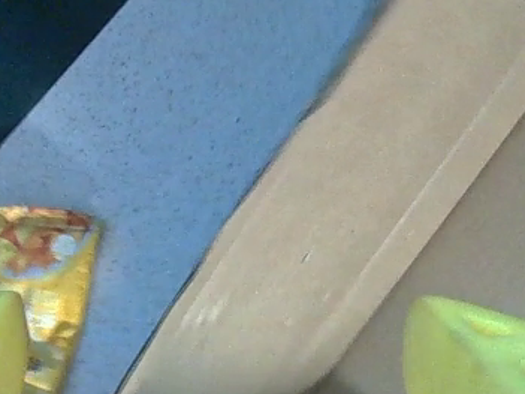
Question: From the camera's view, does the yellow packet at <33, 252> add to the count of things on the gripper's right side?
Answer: no

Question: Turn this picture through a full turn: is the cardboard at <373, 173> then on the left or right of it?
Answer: right

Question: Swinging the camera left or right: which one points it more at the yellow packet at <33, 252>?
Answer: left

